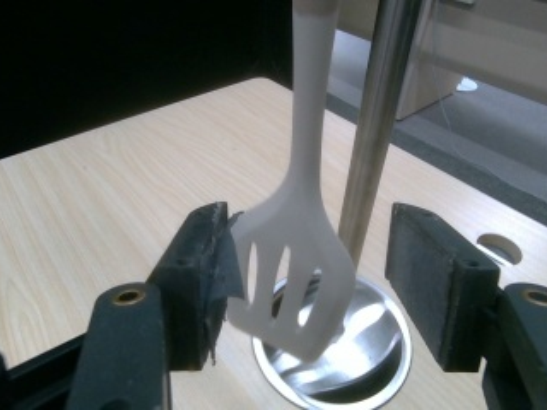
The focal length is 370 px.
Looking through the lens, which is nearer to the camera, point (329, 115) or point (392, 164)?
point (392, 164)

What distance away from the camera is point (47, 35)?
73.2cm

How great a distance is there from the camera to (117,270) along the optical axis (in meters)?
0.392

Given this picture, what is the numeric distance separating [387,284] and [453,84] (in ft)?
7.898

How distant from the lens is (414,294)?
0.288 ft

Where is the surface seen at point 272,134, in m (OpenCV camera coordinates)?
(-0.001, -0.115, 0.603)

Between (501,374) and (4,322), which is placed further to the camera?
(4,322)

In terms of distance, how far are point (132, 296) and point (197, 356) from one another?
18mm

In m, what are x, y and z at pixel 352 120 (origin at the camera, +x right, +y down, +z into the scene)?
(0.458, -0.487, 2.135)

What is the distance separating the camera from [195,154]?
0.552 metres

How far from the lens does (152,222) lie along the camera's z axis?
1.459 feet

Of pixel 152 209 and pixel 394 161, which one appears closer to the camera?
pixel 152 209

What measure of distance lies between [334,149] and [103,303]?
1.774ft

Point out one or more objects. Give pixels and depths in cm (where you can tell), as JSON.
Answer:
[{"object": "upright pole", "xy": [371, 128], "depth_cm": 20.2}, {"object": "slotted spatula", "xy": [294, 274]}]

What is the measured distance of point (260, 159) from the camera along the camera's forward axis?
1.804ft

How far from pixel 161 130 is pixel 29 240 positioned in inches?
10.15

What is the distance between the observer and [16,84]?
0.747m

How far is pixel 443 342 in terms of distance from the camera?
0.075 m
